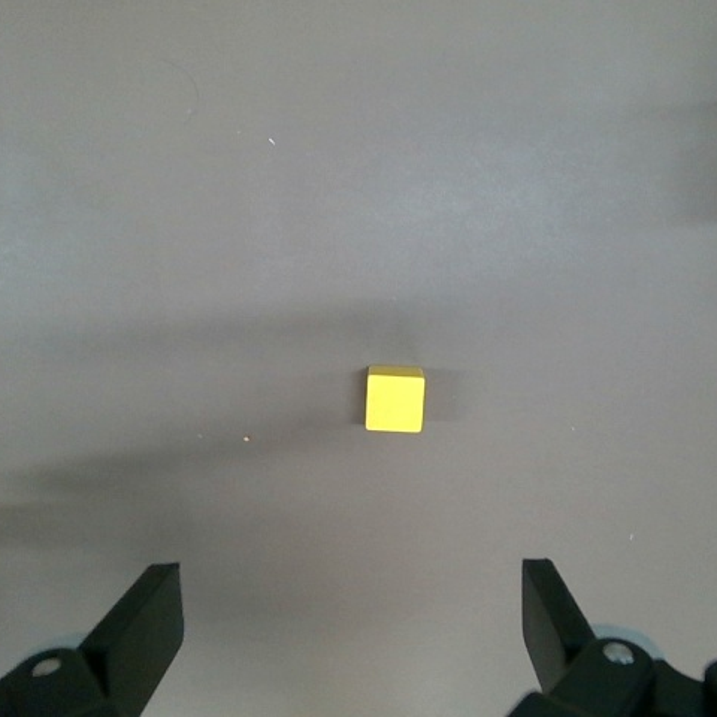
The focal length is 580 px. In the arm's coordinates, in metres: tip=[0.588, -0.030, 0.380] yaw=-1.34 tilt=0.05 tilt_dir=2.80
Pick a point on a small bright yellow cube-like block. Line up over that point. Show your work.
Small bright yellow cube-like block: at (395, 387)
Going straight down, the gripper lands at: (385, 360)
Offset right in the picture ≈ 0.008 m
Offset up in the picture ≈ -0.016 m
Picture right, in the arm's axes = (cos(yaw), sin(yaw)) = (cos(-1.34), sin(-1.34)) = (0.229, -0.973)
Picture up, in the arm's axes = (-sin(yaw), cos(yaw)) = (0.973, 0.229)
Move = offset right × picture right + offset up × picture up = 0.008 × (0.229, -0.973) + (-0.016) × (0.973, 0.229) = (-0.014, -0.011) m
Goal = tip + move = (0.588, -0.030) + (-0.014, -0.011) = (0.574, -0.041) m
Length of the move = √((-0.014)² + (-0.011)²) = 0.018 m
Lined up already (within 0.02 m)? 0.018 < 0.02, so yes
